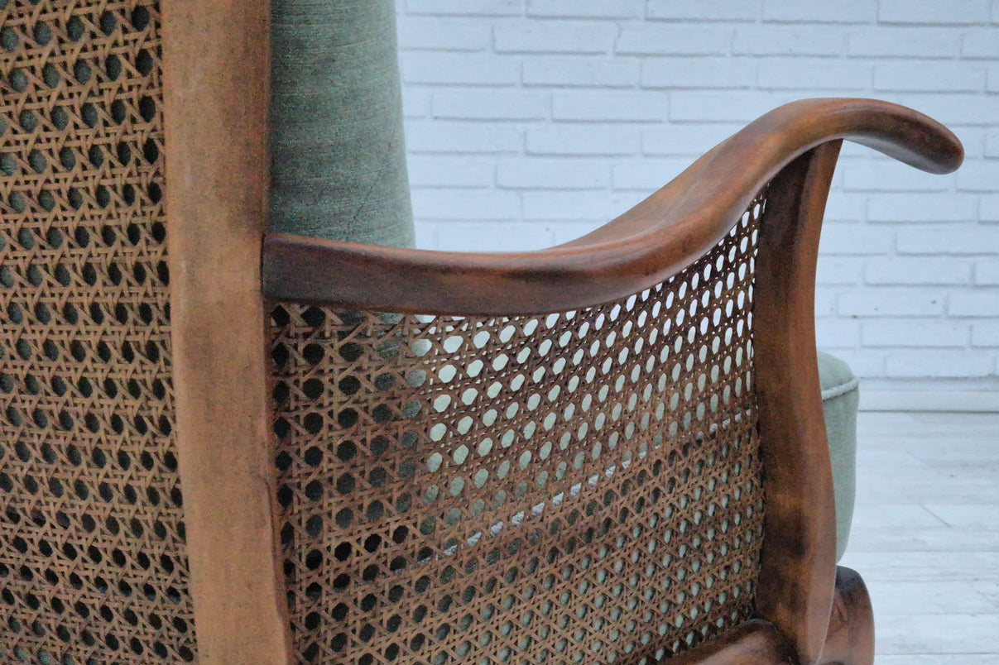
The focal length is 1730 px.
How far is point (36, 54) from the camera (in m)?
0.762
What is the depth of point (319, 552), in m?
0.840
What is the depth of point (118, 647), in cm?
85.9
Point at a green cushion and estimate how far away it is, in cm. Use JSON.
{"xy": [840, 437], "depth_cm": 134.1}
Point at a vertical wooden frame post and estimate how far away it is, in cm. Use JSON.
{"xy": [793, 409], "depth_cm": 106.7}
